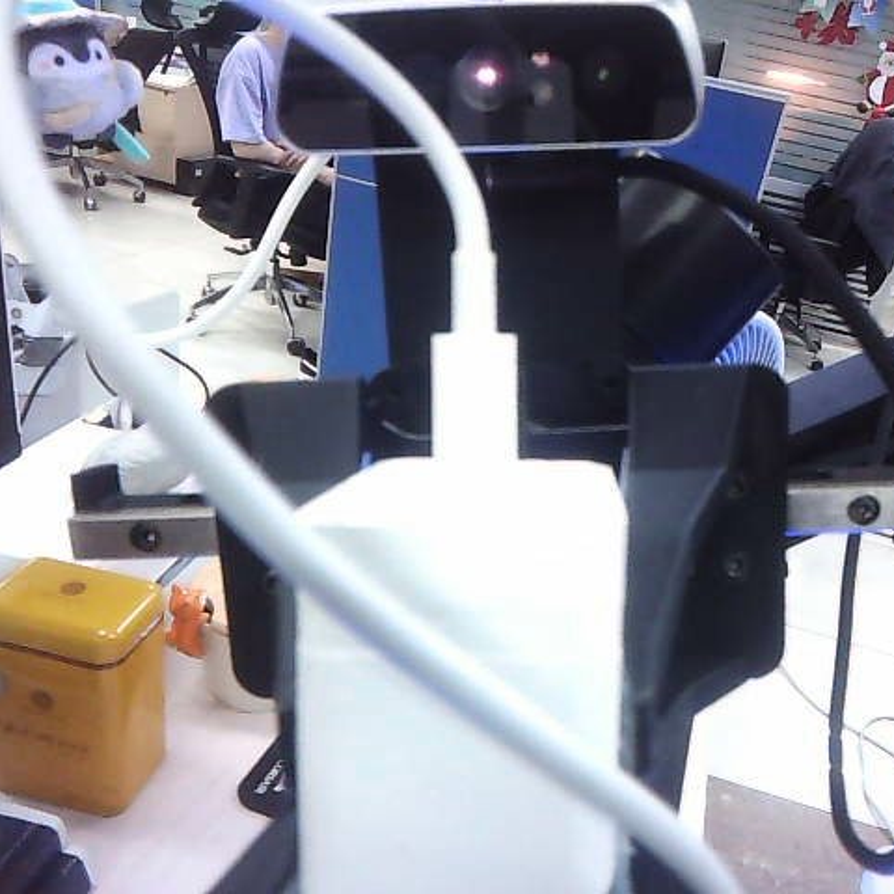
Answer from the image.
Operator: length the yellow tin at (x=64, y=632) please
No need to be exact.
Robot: approx. 144 millimetres
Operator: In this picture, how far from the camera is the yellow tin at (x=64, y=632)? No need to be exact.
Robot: approx. 451 millimetres
